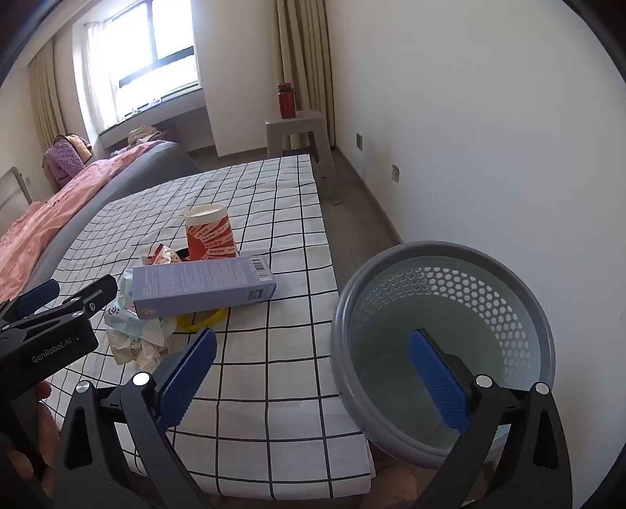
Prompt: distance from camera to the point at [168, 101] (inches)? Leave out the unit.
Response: 63.3

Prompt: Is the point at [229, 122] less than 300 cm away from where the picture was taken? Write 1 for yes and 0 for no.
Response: 1

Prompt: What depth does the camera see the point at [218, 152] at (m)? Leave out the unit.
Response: 1.917

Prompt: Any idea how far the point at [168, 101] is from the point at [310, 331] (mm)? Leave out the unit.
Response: 2542

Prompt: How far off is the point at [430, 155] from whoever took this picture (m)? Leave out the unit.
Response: 0.581

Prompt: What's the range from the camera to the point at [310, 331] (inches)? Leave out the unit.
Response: 9.2

